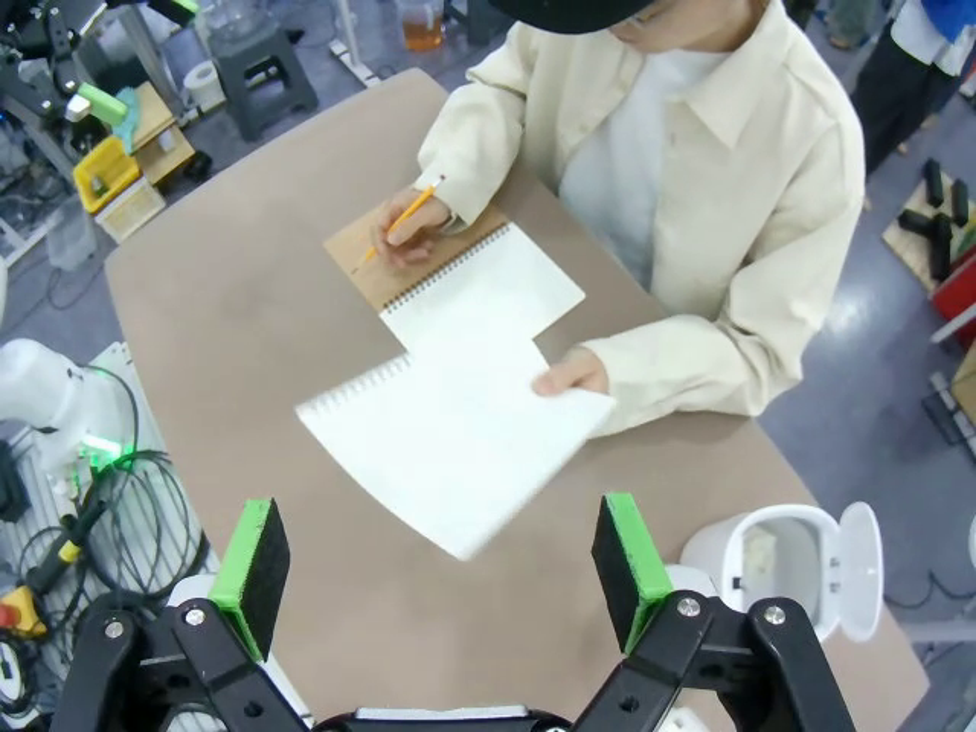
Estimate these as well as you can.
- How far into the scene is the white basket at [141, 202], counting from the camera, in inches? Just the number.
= 66
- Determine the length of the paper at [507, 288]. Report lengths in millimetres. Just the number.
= 188
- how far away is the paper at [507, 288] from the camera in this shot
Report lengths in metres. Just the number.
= 0.66
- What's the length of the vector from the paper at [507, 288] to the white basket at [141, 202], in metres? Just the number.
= 1.72
